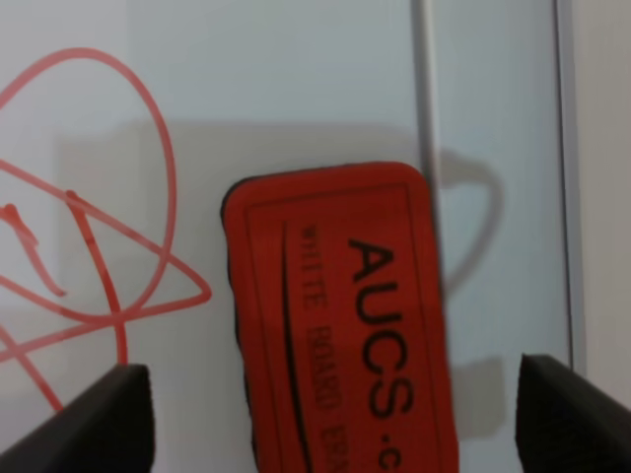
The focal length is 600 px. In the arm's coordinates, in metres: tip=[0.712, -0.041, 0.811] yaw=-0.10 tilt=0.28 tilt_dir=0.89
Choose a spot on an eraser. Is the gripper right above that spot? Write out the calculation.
Eraser: pixel (333, 255)
Spot straight below the gripper: (295, 320)
Error right in the picture: about 0.010 m
Error up in the picture: about 0.017 m
Picture right, in the arm's axes = (cos(yaw), sin(yaw)) = (cos(-0.10), sin(-0.10)) = (0.995, -0.100)
Picture up, in the arm's axes = (-sin(yaw), cos(yaw)) = (0.100, 0.995)
Move = error right * picture right + error up * picture up = 0.010 * (0.995, -0.100) + 0.017 * (0.100, 0.995) = (0.012, 0.016) m
New position = tip + move = (0.712, -0.041) + (0.012, 0.016) = (0.724, -0.025) m
Distance to move = sqrt(0.012^2 + 0.016^2) = 0.02000 m
Lined up (within 0.02 m)? 0.02000 >= 0.02, so no
